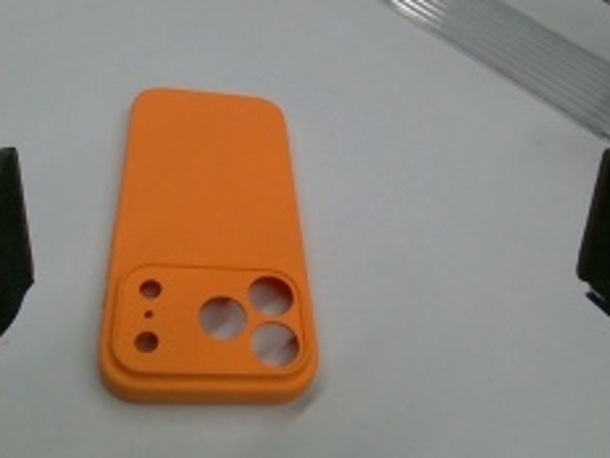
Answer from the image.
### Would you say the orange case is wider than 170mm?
no

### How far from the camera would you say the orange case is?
204mm

